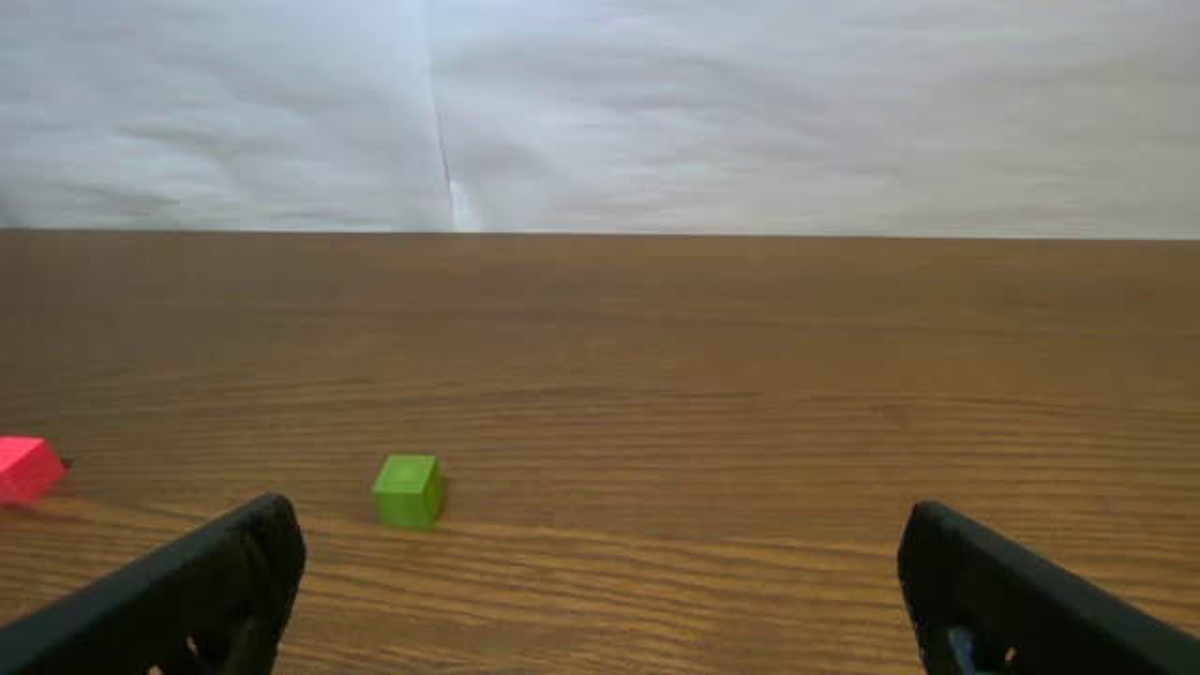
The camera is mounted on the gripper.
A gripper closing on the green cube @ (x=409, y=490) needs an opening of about 35mm.
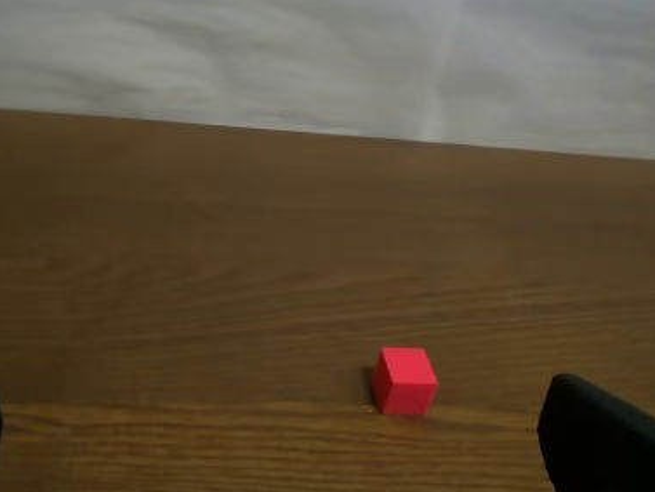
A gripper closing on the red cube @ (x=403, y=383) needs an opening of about 34mm.
